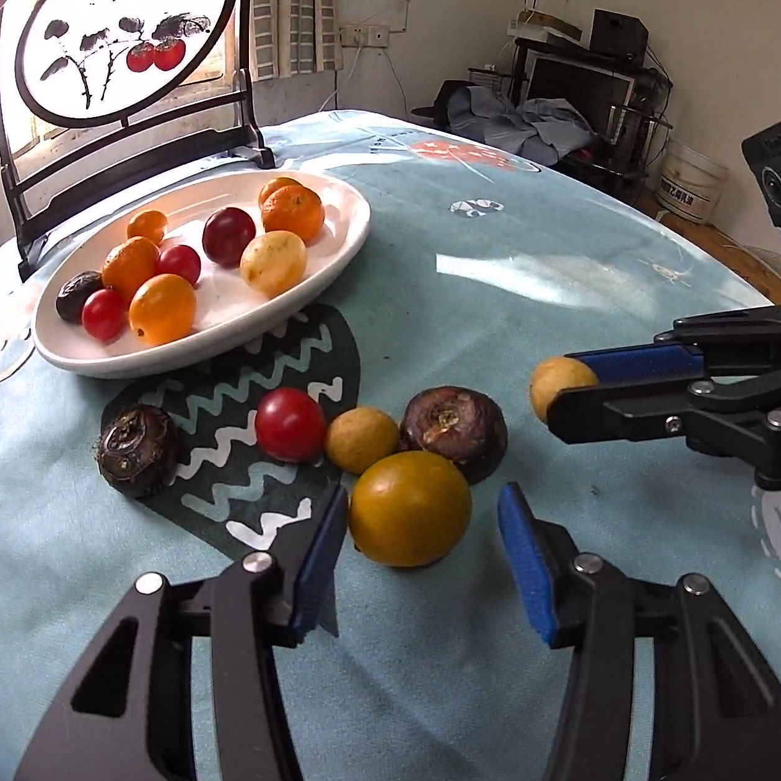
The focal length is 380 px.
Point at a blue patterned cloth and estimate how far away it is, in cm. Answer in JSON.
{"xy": [492, 264], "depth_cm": 24.8}
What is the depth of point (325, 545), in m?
0.091
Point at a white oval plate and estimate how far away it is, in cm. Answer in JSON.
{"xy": [186, 205], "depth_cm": 27.3}
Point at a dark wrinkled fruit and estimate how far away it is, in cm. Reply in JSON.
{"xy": [458, 423], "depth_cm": 14.4}
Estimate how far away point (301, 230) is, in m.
0.229
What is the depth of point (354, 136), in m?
0.461
